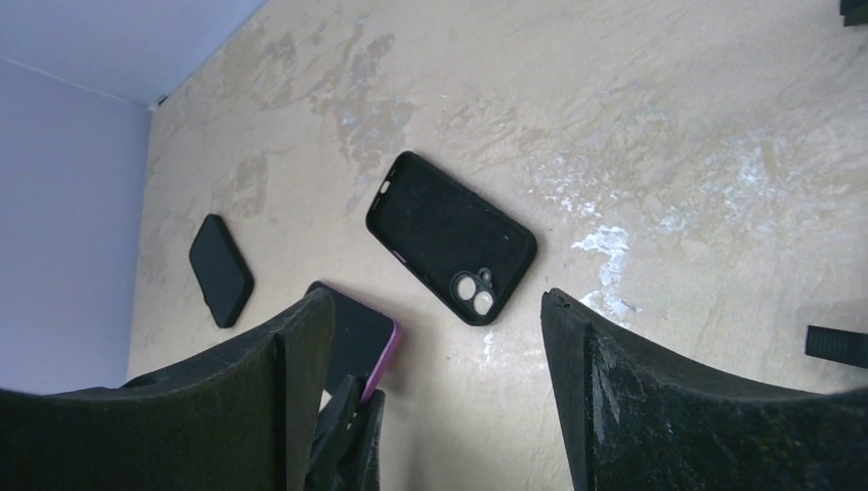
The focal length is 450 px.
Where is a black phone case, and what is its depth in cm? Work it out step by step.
Location: (444, 230)
Edge pixels: (418, 278), (475, 195)
Apparent span = sqrt((475 - 418)^2 + (278 - 195)^2) = 101 px
True span: about 7.7 cm
Distance = focal length * true span / apparent span = 450 * 7.7 / 101 = 34.3 cm
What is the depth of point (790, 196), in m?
0.209
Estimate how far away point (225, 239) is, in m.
0.530
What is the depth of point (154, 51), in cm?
70.2
